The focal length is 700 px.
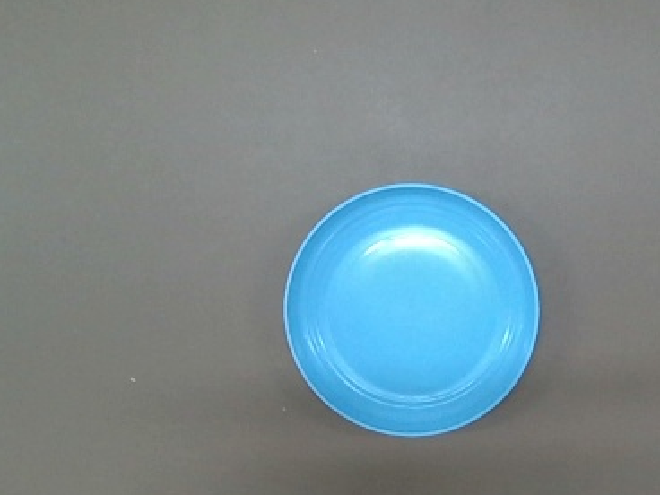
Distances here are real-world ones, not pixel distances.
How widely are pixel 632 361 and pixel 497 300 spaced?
0.405 ft

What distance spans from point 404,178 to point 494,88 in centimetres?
9.9

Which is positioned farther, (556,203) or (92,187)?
(92,187)

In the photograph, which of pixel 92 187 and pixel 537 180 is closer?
pixel 537 180

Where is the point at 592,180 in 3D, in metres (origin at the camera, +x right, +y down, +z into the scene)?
(0.209, -0.054, 0.536)

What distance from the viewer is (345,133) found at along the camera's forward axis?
0.56 meters

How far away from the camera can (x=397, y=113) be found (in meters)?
0.56

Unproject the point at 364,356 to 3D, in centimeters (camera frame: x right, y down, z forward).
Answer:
(2.9, 8.7, 55.5)

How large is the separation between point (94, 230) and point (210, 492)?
23.4 cm

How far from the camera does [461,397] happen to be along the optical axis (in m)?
0.54

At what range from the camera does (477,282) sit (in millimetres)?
541

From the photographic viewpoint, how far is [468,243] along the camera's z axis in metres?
0.54

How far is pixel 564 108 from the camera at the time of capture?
21.18 inches

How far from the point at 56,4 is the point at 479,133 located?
0.34 metres

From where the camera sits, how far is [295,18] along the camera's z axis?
56.6 centimetres

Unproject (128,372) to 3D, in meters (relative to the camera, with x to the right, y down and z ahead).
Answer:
(-0.163, 0.103, 0.591)

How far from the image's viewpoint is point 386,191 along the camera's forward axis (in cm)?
53.3

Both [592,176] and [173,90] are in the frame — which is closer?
[592,176]

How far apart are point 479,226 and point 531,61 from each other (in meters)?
0.14

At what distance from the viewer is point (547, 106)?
21.25 inches

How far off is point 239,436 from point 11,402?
0.19 m
